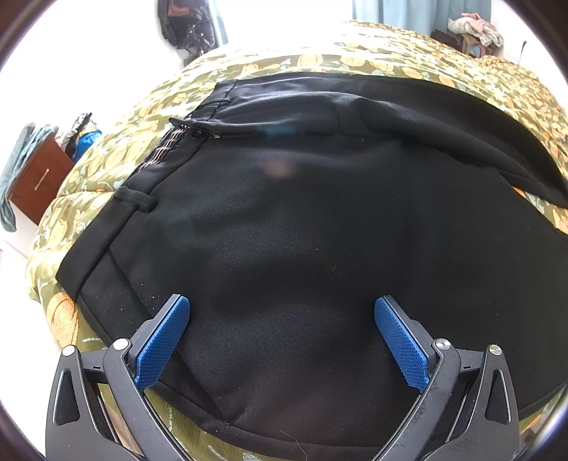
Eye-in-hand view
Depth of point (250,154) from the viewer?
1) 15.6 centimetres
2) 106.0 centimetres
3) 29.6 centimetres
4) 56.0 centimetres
1)
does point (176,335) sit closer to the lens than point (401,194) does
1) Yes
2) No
1)
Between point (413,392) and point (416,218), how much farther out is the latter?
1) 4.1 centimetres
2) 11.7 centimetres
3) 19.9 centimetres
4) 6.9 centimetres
1)
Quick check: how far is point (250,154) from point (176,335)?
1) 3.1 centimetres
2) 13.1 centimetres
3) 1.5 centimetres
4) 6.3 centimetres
2)
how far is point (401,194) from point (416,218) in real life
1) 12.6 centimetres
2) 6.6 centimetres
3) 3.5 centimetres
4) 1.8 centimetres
4)
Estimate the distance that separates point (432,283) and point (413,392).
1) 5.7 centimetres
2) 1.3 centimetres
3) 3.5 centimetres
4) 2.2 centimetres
1)
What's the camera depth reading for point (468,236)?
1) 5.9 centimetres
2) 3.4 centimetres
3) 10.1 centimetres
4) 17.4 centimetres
3)
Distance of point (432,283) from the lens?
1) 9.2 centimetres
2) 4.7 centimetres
1)
